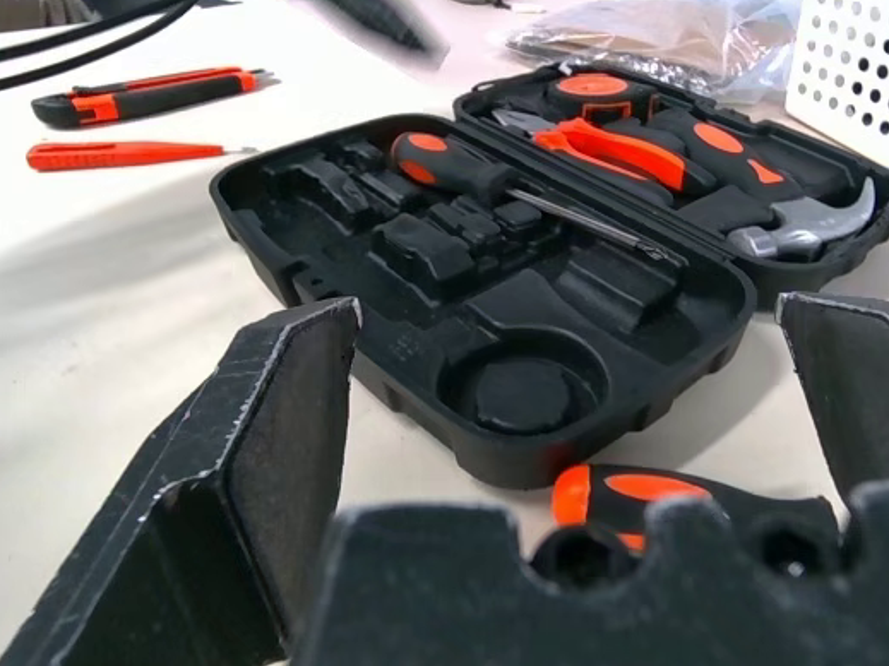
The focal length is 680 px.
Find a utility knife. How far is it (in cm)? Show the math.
Position in the image: (134, 98)
Edge pixels: (36, 114), (275, 79)
Apparent size = √((275 - 36)² + (114 - 79)²) = 242 px
Actual size ≈ 17.0 cm
Distance from the camera = focal length · actual size / apparent size = 680 · 17.0 / 242 = 47.8 cm
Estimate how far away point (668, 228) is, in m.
0.308
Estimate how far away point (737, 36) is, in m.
0.546
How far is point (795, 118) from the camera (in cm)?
48.0
